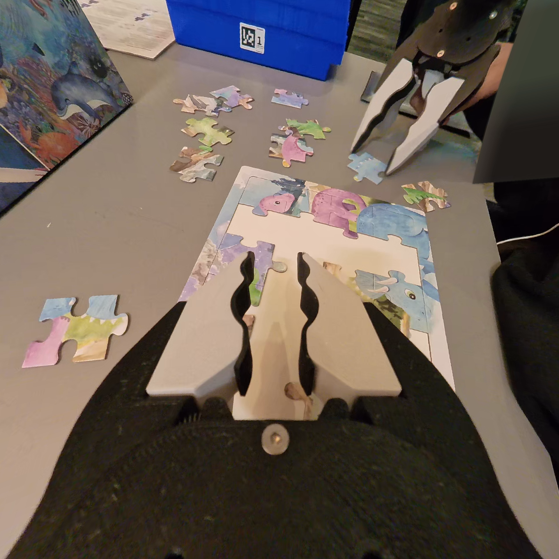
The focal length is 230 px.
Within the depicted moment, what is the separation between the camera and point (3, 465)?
0.399 ft

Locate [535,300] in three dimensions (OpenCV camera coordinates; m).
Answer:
(0.211, 0.018, 0.194)

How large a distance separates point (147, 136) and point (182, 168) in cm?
6.8

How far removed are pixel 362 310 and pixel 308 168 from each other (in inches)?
9.42

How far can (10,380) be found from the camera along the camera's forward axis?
14.0 centimetres

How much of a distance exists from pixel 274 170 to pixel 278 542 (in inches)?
11.39

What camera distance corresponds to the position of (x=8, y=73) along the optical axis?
0.190 meters

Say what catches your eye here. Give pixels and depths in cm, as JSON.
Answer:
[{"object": "puzzle board", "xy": [317, 239], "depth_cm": 22.8}, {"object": "picture box", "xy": [51, 81], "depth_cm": 21.7}, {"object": "blue bin", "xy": [260, 30], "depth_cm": 36.7}]

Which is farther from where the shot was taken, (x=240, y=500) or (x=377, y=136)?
(x=377, y=136)

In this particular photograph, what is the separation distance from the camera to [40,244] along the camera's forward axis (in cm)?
18.6

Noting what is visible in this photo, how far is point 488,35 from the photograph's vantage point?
0.221 meters

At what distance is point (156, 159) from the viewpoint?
0.832 ft

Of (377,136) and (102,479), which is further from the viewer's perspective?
(377,136)

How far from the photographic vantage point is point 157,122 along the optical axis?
287mm

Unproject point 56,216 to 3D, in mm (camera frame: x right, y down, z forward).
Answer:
(-191, -54, 201)

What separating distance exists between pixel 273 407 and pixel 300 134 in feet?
1.068

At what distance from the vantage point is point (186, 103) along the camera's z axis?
1.034ft

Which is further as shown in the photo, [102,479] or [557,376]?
[557,376]
